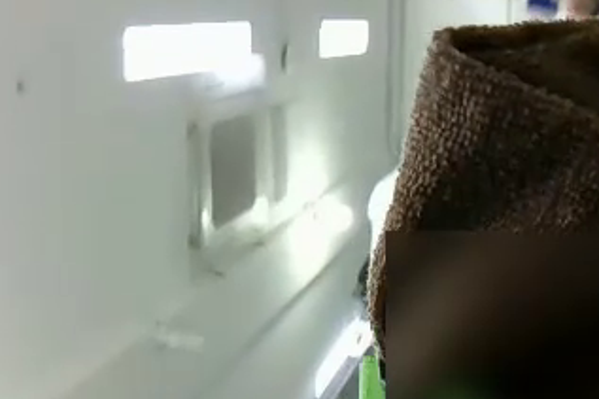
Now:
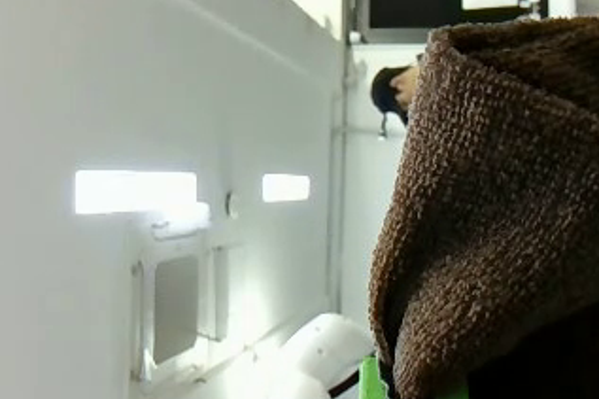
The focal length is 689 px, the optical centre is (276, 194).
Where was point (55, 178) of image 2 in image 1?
[101, 46]
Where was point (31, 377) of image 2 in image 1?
[86, 250]
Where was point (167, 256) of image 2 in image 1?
[222, 116]
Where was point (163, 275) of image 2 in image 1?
[219, 135]
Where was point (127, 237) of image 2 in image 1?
[180, 100]
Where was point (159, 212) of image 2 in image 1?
[213, 73]
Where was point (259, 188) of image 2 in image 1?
[315, 40]
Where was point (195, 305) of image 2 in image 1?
[253, 165]
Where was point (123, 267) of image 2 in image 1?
[178, 131]
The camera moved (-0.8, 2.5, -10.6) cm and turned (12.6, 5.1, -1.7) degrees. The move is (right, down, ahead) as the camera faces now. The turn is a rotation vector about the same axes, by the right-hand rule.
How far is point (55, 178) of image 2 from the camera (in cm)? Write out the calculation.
Same point in image 1: (101, 46)
Lens distortion: too large to triangulate
Estimated depth ≈ 243.0 cm
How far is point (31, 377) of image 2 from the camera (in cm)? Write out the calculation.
Same point in image 1: (86, 250)
Lens distortion: too large to triangulate
Estimated depth ≈ 226.2 cm
